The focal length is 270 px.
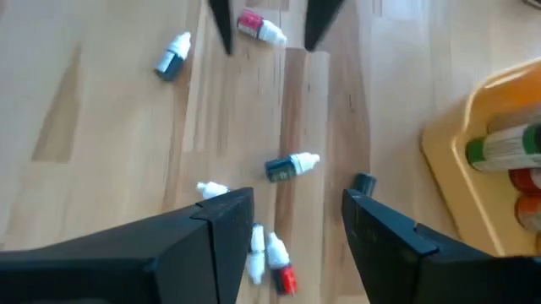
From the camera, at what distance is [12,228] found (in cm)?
22.2

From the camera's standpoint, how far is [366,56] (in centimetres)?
27.7

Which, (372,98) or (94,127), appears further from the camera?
(372,98)

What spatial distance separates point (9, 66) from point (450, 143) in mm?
384

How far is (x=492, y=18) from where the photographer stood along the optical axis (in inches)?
11.74

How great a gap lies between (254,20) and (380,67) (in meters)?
0.133

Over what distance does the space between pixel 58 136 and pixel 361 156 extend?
272 millimetres

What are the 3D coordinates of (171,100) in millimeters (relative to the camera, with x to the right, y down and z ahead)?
(-95, -48, 251)

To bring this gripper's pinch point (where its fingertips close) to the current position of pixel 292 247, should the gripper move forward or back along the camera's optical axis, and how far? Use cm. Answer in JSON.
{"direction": "forward", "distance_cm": 13.3}

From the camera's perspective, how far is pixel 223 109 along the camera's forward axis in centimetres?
25.4

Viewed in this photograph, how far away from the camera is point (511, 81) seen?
0.228 metres

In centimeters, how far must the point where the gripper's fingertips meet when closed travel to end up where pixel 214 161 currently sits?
15.2

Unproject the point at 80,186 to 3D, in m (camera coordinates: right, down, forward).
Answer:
(-0.166, 0.028, 0.232)

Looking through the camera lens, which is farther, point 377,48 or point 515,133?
point 377,48

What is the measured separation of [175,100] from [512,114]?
313 mm

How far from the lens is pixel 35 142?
0.234 metres

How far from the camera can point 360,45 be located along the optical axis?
10.94 inches

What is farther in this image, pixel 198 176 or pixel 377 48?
pixel 377 48

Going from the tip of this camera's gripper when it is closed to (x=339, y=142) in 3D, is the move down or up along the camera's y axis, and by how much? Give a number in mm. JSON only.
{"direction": "up", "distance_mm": 29}

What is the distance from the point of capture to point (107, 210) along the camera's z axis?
0.231m

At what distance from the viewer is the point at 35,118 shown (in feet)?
0.776

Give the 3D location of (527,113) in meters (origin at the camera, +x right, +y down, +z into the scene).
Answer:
(0.221, -0.035, 0.238)

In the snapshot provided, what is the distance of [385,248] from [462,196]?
0.677ft

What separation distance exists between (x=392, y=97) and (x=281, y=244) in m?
0.178

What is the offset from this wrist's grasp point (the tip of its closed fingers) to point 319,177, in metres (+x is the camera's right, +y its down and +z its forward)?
(0.030, 0.004, 0.145)
